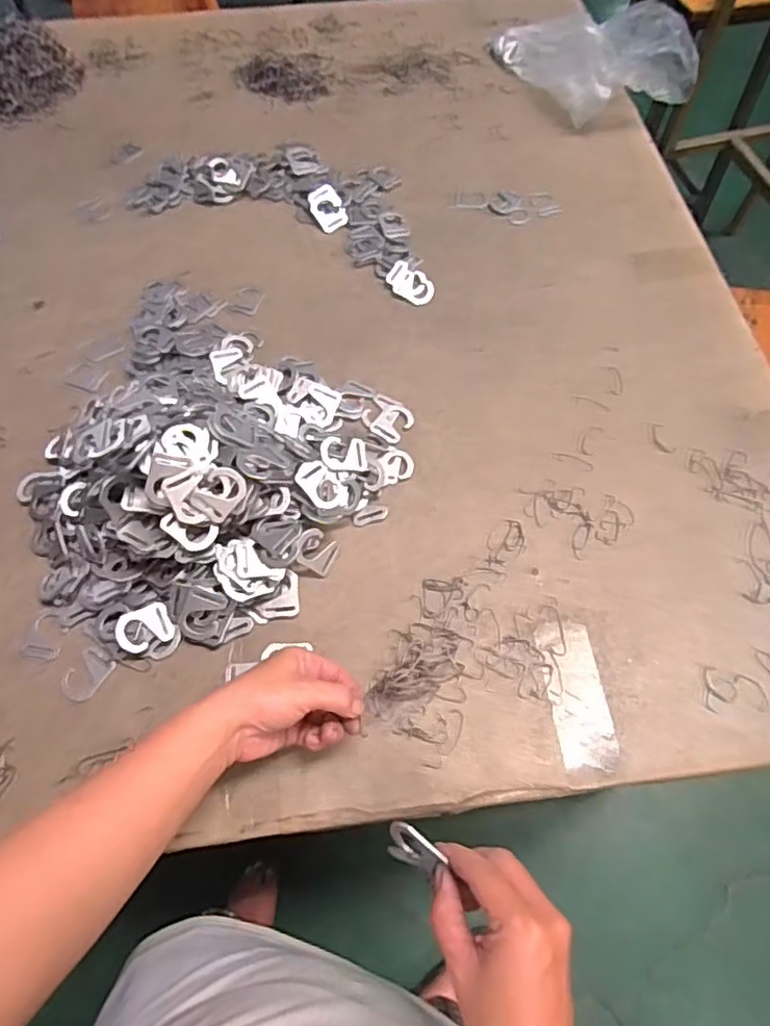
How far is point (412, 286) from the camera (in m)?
0.723
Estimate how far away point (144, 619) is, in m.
0.527
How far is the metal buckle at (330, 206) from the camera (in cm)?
77.6
